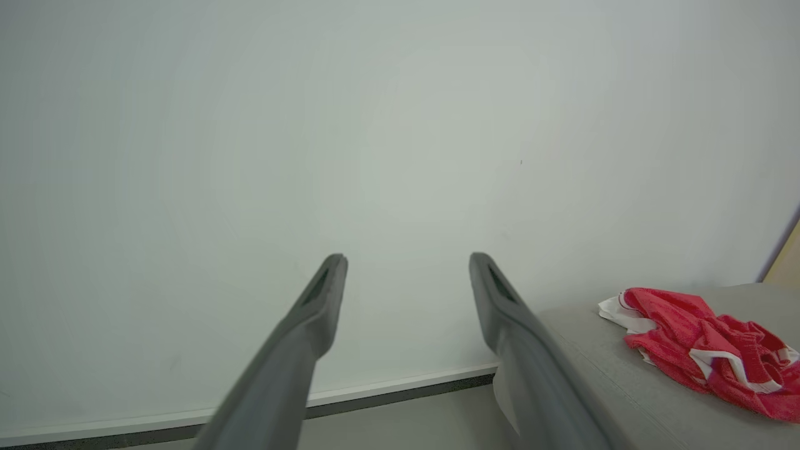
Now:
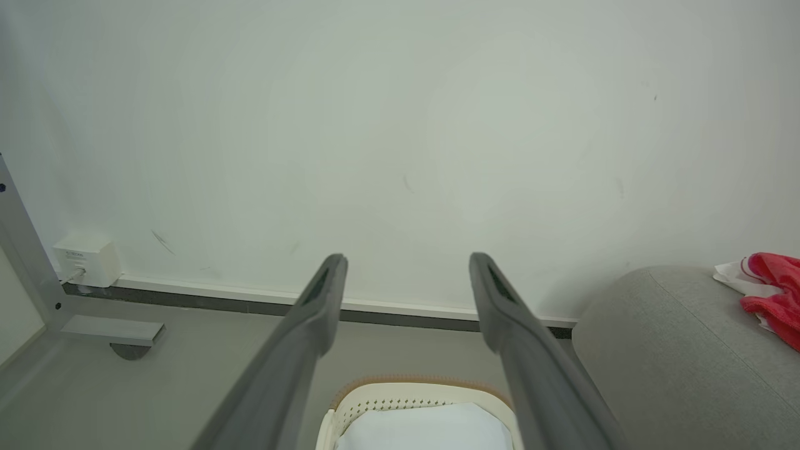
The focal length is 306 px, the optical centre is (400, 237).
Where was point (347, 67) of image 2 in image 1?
[208, 160]
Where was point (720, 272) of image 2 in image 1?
[604, 309]
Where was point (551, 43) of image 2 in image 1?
[420, 123]
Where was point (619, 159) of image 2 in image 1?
[501, 216]
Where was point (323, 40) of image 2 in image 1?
[173, 135]
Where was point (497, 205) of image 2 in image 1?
[398, 275]
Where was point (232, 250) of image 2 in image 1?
[90, 378]
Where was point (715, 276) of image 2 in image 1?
[600, 313]
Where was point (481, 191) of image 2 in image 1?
[379, 265]
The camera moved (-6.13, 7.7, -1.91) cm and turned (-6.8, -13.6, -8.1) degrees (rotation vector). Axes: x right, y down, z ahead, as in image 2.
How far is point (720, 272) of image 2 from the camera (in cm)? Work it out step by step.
Match in image 1: (604, 309)
Lens distortion: too large to triangulate
Depth by eye ~ 50.6 cm
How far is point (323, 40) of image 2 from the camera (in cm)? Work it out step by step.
Match in image 1: (173, 135)
Lens distortion: small
Without the rotation = (173, 135) rotated by (6.8, 13.6, 8.1) degrees = (279, 85)
Shift in y = 85 - 40 = 45 px
Pixels from centre = 85 - 237 = -152 px
Depth = (focal length * move down - pixels from centre * move ahead) / shift = (306 * 7.7 - (-152) * (-1.91)) / 45 = (2356.2 - 290.32) / 45 = 2065.88 / 45 = 45.9 cm
